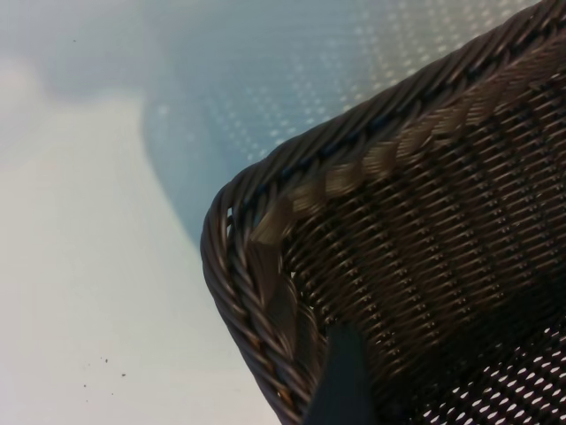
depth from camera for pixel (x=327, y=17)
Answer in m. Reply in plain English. Looking through the camera, pixel (x=327, y=17) is about 0.207 m away.
